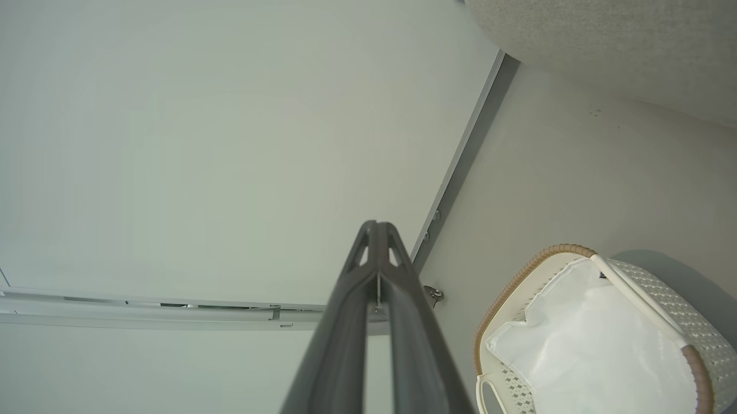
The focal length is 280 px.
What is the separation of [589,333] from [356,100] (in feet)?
1.991

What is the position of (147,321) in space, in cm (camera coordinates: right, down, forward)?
(-61.1, 31.9, 76.4)

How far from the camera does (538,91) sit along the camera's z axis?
0.614 meters

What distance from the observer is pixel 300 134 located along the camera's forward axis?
67.3 cm

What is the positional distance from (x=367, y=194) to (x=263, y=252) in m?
0.352

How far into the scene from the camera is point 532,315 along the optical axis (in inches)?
17.72

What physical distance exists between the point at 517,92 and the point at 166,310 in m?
1.124

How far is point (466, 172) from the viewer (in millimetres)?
836

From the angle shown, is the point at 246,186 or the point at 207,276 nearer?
the point at 246,186

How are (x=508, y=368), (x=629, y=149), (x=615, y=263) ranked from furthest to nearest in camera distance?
(x=508, y=368) > (x=629, y=149) > (x=615, y=263)

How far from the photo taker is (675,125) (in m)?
0.370

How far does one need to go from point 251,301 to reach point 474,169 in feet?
2.669

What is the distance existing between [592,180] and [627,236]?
10.9cm

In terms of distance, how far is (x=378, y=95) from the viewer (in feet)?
2.143

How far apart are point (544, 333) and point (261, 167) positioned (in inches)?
26.53

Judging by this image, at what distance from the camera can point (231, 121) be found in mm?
630

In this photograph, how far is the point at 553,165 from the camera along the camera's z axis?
1.827 ft

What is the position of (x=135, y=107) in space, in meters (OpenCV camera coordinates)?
(-0.483, -0.206, 0.572)

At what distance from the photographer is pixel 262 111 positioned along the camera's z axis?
632 millimetres

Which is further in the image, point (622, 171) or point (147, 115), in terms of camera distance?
point (147, 115)

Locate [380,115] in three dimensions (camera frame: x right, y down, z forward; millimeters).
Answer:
(30, -216, 677)

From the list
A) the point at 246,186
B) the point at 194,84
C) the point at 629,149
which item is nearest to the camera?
the point at 629,149
